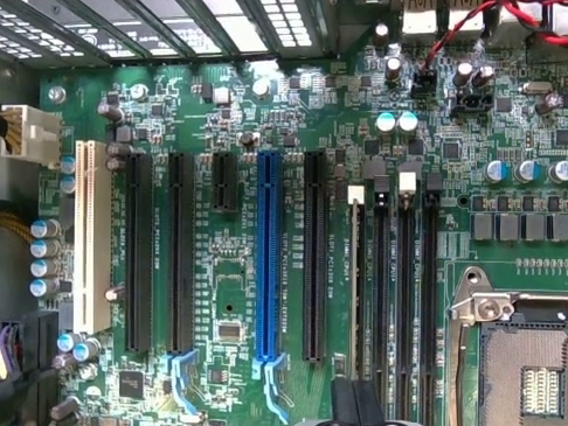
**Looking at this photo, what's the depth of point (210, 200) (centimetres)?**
approximately 21.3 cm

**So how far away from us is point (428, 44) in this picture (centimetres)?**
approximately 19.2 cm

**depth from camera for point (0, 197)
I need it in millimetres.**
approximately 217 mm

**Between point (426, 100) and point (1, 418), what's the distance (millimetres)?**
approximately 206 mm

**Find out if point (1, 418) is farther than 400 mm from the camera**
no

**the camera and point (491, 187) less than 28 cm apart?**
yes

